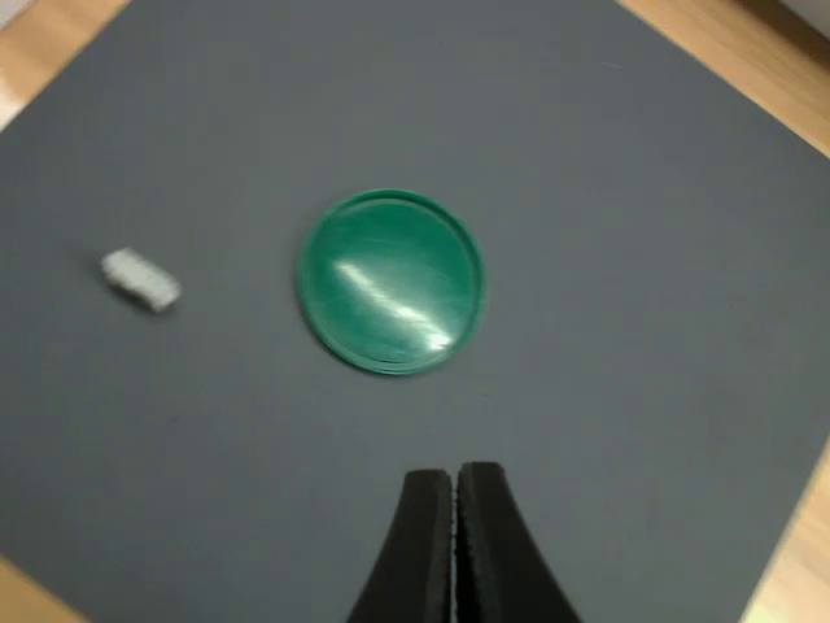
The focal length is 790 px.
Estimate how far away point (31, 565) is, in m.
0.315
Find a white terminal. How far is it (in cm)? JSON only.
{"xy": [138, 278], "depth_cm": 33.8}
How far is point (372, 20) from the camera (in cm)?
40.4
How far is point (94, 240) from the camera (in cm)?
35.3
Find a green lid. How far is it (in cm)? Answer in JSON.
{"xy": [391, 280], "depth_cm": 36.9}
